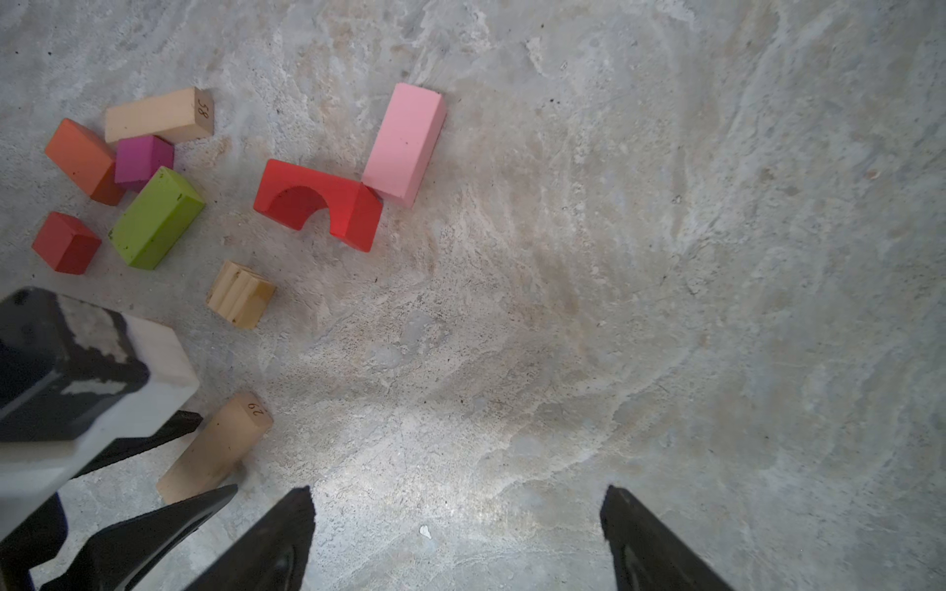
Operator: which way does the pink brick at [412, 124] need to move to get to the orange brick at [77, 148]? left or right?
Robot: Left
Operator: Relative to the red arch, is the gripper on the right or the left in this photo?
Robot: Right
Operator: Avoiding the pink brick at [412, 124]: gripper up or down in frame?
Robot: Down
Operator: Looking across the image horizontally, which side of the gripper fingers is the magenta cube at [146, 152] on?
Robot: Left
Operator: To increase the distance from the magenta cube at [146, 152], which vertical direction in the image should the gripper take?
Robot: Down
Operator: Does the gripper overshoot the orange brick at [77, 148] with its fingertips when it advances 30 cm in its pointing direction?
Robot: Yes
